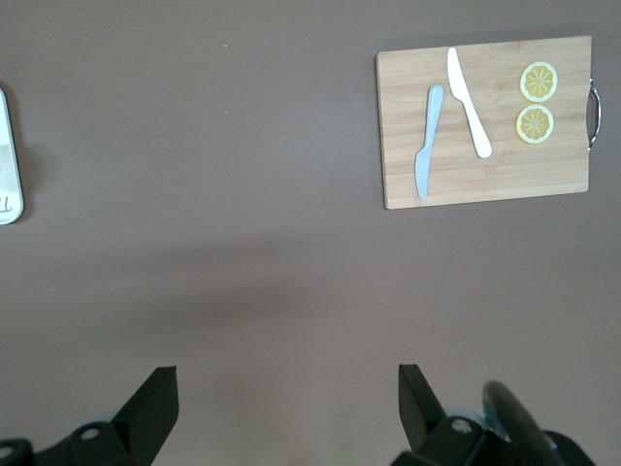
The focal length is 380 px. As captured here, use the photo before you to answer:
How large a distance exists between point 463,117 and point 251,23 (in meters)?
0.356

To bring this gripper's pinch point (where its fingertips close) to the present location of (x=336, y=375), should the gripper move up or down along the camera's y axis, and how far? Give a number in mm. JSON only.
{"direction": "down", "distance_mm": 182}

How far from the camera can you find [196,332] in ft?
2.055

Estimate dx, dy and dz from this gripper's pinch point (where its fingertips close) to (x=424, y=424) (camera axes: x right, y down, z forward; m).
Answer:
(0.047, 0.001, -0.044)

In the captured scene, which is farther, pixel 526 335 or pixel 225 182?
pixel 526 335

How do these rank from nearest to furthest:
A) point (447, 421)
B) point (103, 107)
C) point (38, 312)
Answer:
point (447, 421), point (103, 107), point (38, 312)

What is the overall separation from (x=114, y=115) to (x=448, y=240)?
0.566 m

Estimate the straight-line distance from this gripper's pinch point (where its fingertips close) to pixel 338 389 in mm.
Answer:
532

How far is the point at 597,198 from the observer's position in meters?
0.619

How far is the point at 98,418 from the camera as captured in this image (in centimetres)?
63.9

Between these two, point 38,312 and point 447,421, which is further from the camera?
point 38,312

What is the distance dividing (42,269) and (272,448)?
49.1 cm

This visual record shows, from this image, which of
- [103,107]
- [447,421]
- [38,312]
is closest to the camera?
[447,421]

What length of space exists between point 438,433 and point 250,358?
57.4 centimetres

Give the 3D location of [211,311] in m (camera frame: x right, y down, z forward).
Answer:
(-0.169, 0.127, 0.622)

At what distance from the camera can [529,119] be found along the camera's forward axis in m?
0.591

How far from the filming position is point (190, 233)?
0.604 meters

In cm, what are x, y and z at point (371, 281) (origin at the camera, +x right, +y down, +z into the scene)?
(9.7, 7.7, 62.5)

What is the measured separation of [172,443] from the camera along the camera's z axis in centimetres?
65.0

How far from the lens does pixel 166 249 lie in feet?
1.989

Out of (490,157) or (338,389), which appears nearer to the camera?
(490,157)

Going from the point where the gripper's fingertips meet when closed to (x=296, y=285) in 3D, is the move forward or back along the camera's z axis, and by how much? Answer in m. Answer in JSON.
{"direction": "forward", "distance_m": 0.458}

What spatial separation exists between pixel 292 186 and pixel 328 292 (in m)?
0.184

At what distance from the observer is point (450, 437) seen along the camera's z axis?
9.9 cm

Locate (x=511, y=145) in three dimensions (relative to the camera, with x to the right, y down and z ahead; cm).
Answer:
(31.7, -14.3, 59.5)

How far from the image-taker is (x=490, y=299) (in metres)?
0.636

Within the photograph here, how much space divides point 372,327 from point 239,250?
0.257 meters
